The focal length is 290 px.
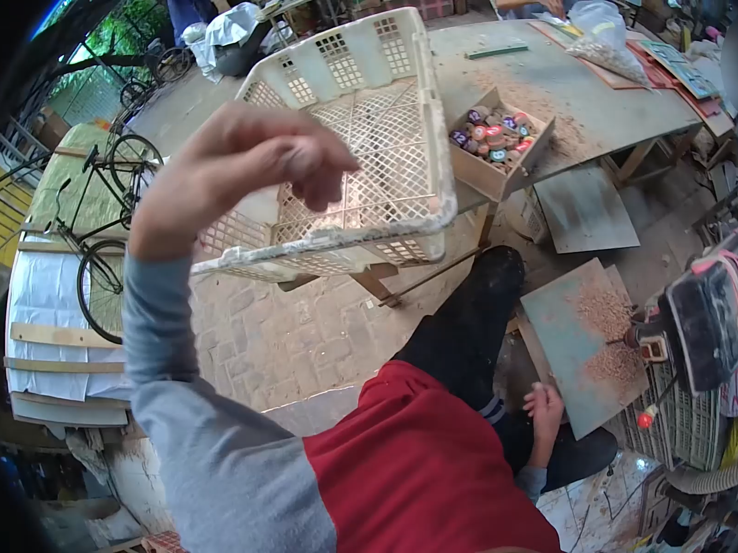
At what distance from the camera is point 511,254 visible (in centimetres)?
58.1

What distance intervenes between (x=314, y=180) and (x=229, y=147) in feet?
0.19

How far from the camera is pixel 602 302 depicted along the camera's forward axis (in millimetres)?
470

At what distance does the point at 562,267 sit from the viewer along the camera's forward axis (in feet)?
3.14

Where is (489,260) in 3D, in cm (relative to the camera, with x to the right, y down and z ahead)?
(26.6, -3.6, 59.0)

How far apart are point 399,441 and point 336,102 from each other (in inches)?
23.78

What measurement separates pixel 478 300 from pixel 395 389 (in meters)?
0.24

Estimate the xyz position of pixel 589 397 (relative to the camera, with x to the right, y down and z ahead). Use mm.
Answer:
(462, 265, 427)

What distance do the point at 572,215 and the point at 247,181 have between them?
0.99 m

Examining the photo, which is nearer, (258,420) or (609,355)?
(258,420)

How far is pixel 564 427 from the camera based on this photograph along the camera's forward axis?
440 mm

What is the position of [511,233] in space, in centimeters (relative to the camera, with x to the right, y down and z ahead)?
(60.4, -18.4, 109.2)

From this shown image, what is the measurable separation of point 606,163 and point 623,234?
0.33 meters

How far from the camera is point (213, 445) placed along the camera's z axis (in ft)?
0.48

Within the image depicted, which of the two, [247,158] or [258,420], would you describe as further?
[258,420]

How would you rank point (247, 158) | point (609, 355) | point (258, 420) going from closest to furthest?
point (247, 158), point (258, 420), point (609, 355)

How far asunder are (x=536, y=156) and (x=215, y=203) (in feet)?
1.59

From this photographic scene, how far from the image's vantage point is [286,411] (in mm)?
1105

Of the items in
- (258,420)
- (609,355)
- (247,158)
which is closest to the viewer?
(247,158)

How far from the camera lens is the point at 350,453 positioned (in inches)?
7.13

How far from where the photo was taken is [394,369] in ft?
1.70

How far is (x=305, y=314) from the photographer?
1.25 meters
